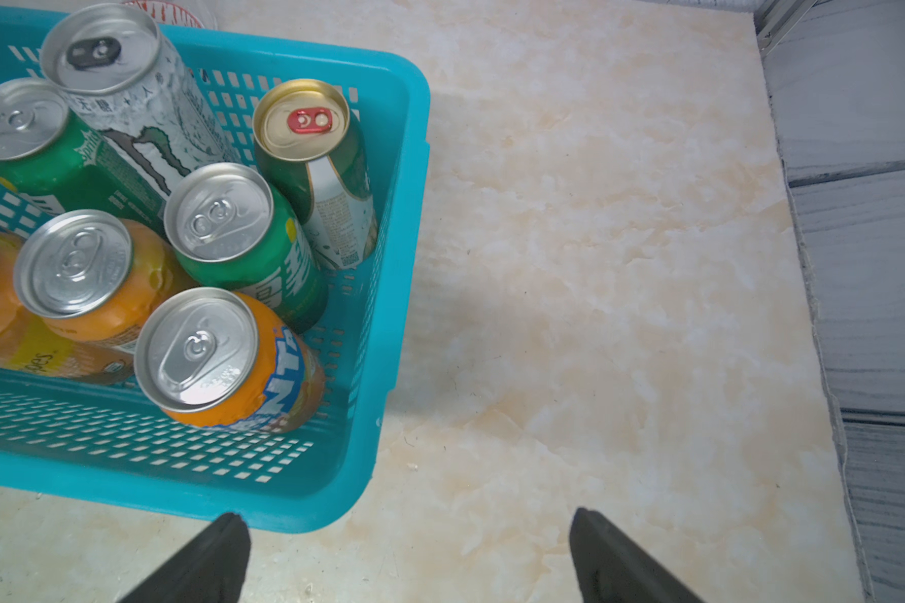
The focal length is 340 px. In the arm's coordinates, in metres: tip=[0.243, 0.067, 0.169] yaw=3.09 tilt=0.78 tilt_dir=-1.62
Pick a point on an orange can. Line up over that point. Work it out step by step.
Orange can: at (227, 368)
Going straight down, the gripper lands at: (412, 470)
Error right in the picture ≈ -0.082 m
Error up in the picture ≈ 0.046 m
Picture right, in the arm's axes = (cos(yaw), sin(yaw)) = (cos(3.09), sin(3.09)) = (-0.999, 0.052)
Picture up, in the arm's axes = (-sin(yaw), cos(yaw)) = (-0.052, -0.999)
Move = error right · picture right + error up · picture up = -0.082 · (-0.999, 0.052) + 0.046 · (-0.052, -0.999) = (0.080, -0.050) m
New position = tip + move = (0.243, 0.067) + (0.080, -0.050) = (0.323, 0.017) m
Length of the move = √(0.080² + (-0.050)²) = 0.094 m
Already lined up (within 0.02 m)? 0.094 ≥ 0.02, so no
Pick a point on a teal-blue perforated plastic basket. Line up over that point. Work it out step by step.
Teal-blue perforated plastic basket: at (54, 436)
Going straight down, the gripper lands at: (412, 470)
Error right in the picture ≈ -0.192 m
Error up in the picture ≈ 0.018 m
Picture right, in the arm's axes = (cos(yaw), sin(yaw)) = (cos(3.09), sin(3.09)) = (-0.999, 0.052)
Picture up, in the arm's axes = (-sin(yaw), cos(yaw)) = (-0.052, -0.999)
Move = error right · picture right + error up · picture up = -0.192 · (-0.999, 0.052) + 0.018 · (-0.052, -0.999) = (0.191, -0.028) m
New position = tip + move = (0.243, 0.067) + (0.191, -0.028) = (0.434, 0.039) m
Length of the move = √(0.191² + (-0.028)²) = 0.193 m
Already lined up (within 0.02 m)? 0.193 ≥ 0.02, so no
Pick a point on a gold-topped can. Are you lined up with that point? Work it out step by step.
Gold-topped can: at (308, 134)
Going straight down, the gripper lands at: (412, 470)
Error right in the picture ≈ -0.059 m
Error up in the picture ≈ 0.165 m
Picture right, in the arm's axes = (cos(yaw), sin(yaw)) = (cos(3.09), sin(3.09)) = (-0.999, 0.052)
Picture up, in the arm's axes = (-sin(yaw), cos(yaw)) = (-0.052, -0.999)
Move = error right · picture right + error up · picture up = -0.059 · (-0.999, 0.052) + 0.165 · (-0.052, -0.999) = (0.050, -0.168) m
New position = tip + move = (0.243, 0.067) + (0.050, -0.168) = (0.293, -0.101) m
Length of the move = √(0.050² + (-0.168)²) = 0.175 m
Lined up (within 0.02 m)? 0.175 ≥ 0.02, so no
